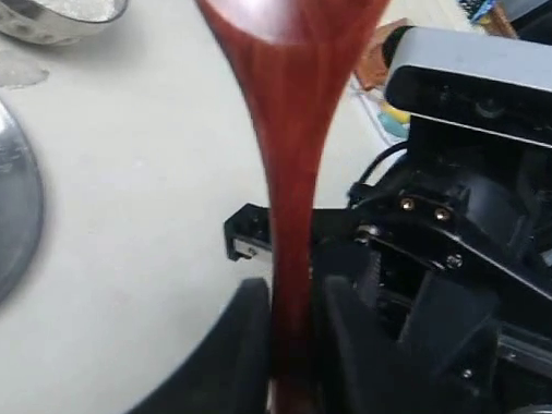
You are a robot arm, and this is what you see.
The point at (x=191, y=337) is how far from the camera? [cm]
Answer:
Around 40.9 cm
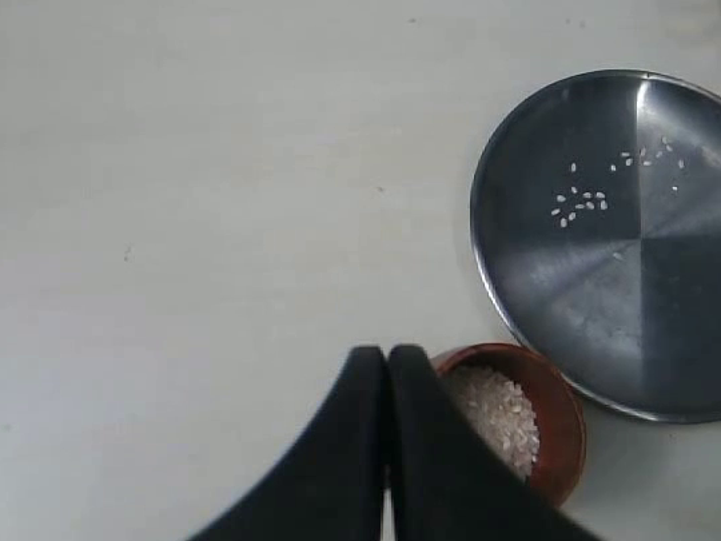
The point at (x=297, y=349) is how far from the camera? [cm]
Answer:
Around 33.5 cm
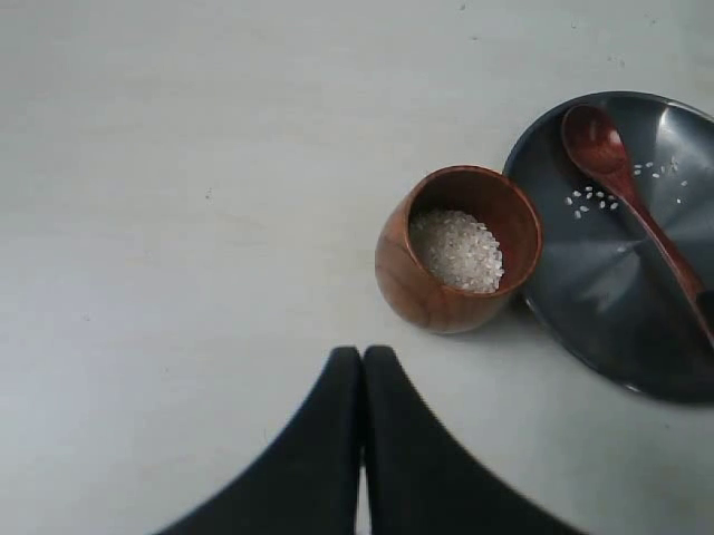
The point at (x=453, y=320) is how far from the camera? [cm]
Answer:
Around 26.3 cm
